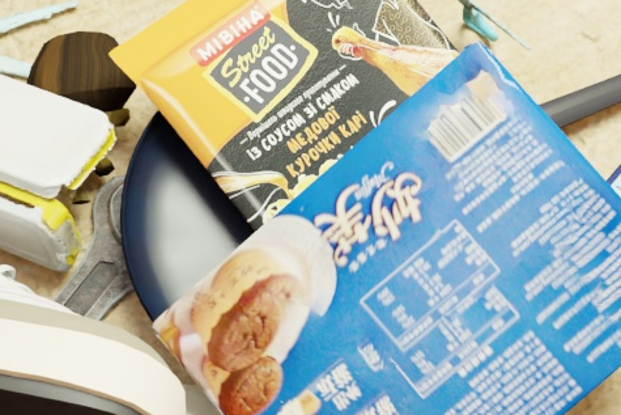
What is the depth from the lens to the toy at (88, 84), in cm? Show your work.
Opposite edges: (30, 68), (127, 119)
Real size across the view: about 6.4 cm
Size in pixels = sqrt((127 - 30)^2 + (119 - 68)^2) = 110 px
Focal length: about 1200 px
Depth = focal length * real size / size in pixels = 1200 * 6.4 / 110 = 69.8 cm
